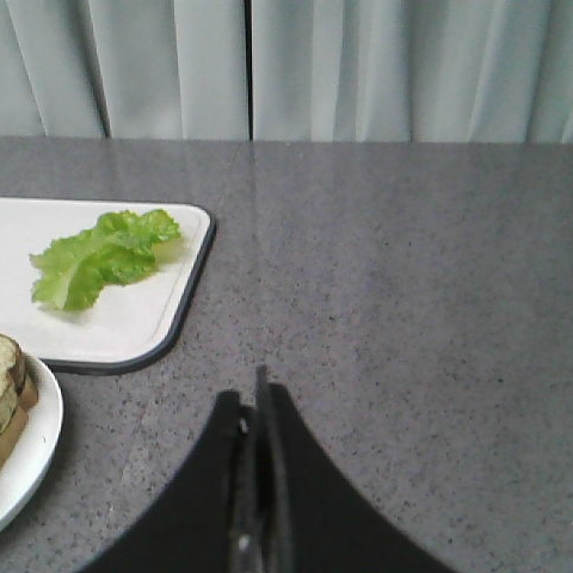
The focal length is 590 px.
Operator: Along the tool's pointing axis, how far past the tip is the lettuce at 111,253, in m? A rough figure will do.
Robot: About 0.39 m.
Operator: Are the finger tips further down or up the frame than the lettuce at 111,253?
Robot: In the frame, the finger tips appear further down.
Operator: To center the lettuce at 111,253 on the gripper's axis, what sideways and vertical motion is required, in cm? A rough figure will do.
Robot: It's 12 cm to the left and 9 cm down in the gripper's frame.
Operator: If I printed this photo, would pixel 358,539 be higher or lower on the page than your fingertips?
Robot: In the photo, pixel 358,539 appears lower than the fingertips.
